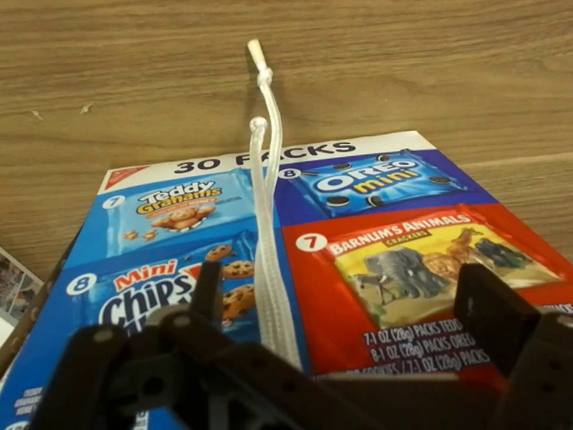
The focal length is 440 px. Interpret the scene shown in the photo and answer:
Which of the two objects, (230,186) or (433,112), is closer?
(230,186)

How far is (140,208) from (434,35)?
0.739 ft

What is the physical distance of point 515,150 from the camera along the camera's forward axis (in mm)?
359

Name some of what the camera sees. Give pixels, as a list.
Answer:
- rope [266, 233]

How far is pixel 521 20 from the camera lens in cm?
30.6

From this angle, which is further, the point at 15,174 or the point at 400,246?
the point at 15,174

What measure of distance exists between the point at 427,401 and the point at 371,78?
262 mm

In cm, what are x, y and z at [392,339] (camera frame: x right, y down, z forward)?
(3.7, 4.4, 15.7)

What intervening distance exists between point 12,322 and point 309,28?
31.0cm

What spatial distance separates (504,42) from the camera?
1.024 ft

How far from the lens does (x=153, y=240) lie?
0.739ft

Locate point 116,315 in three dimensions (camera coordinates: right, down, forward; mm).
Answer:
(-72, 42, 179)

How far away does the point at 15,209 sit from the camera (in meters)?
0.334

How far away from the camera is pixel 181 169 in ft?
0.990

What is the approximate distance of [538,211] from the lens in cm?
39.3

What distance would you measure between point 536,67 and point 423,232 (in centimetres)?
19.6

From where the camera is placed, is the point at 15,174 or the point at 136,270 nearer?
the point at 136,270

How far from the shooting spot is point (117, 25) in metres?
0.274
